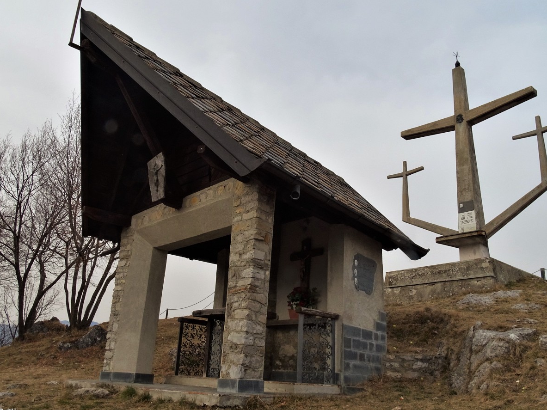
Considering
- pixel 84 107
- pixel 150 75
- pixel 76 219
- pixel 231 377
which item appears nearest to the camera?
pixel 231 377

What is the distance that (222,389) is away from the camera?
5426 mm

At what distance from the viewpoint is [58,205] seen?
1657cm

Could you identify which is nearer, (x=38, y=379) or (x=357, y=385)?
(x=357, y=385)

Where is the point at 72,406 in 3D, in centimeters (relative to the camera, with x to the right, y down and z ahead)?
(-235, 236, 543)

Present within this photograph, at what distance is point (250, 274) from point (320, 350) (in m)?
2.04

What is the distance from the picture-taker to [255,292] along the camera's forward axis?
580cm

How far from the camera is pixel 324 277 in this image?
28.4ft

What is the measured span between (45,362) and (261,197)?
34.9 feet

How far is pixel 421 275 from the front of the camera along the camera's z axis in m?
12.7

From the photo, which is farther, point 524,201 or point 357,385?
point 524,201

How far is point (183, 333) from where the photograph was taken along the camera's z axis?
8.75m

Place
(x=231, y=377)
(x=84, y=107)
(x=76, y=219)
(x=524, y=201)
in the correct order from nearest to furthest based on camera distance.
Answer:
(x=231, y=377) < (x=84, y=107) < (x=524, y=201) < (x=76, y=219)

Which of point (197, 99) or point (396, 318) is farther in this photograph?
point (396, 318)

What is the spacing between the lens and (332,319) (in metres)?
7.19

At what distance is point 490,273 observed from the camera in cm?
1146

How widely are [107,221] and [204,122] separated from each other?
356 cm

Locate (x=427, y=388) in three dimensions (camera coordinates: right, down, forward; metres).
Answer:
(2.28, 2.73, 7.06)

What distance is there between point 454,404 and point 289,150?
4.71m

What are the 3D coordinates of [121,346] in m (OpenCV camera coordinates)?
(-2.59, 2.41, 7.95)

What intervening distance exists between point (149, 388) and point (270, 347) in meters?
2.95

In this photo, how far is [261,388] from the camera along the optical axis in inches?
220

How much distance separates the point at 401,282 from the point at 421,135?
4724 mm
